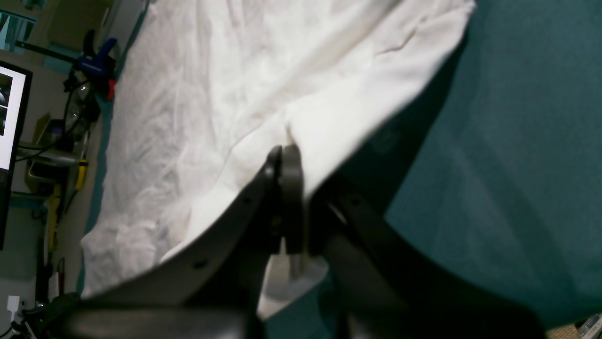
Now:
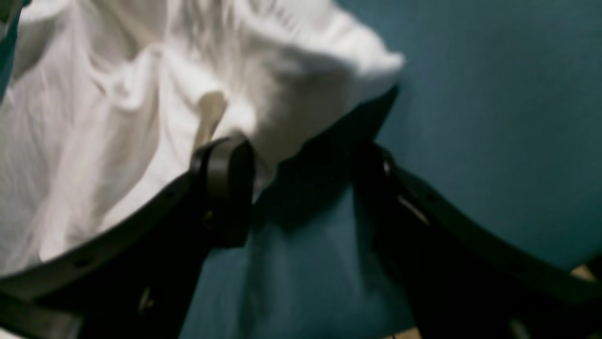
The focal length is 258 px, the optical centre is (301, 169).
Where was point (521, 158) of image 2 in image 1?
out of view
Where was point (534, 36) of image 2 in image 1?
out of view
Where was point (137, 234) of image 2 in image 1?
on the gripper
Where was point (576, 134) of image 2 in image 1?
out of view
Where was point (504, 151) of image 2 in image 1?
out of view
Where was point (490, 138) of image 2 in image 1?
out of view
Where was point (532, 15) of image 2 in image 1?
out of view
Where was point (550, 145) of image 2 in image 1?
out of view
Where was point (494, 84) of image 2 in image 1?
out of view
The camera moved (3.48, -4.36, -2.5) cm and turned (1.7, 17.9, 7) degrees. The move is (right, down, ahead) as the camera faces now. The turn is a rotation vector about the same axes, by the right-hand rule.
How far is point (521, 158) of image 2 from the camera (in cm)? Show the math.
Match in image 1: out of view, so can't triangulate
Depth by eye: about 9.8 cm
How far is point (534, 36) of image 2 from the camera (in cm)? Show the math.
Match in image 1: out of view, so can't triangulate
Depth by eye: about 10.1 cm
